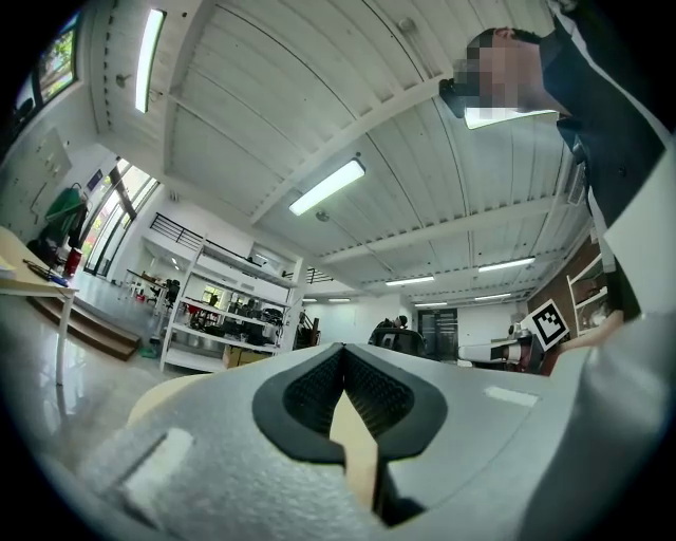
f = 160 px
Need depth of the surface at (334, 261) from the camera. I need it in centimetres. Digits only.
376.3
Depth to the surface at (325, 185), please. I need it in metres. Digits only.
1.609
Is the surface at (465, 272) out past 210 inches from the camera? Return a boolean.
false
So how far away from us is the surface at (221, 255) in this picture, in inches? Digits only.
82.9
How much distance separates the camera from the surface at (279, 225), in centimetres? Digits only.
305.5
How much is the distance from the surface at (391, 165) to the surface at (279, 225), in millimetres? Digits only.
2344
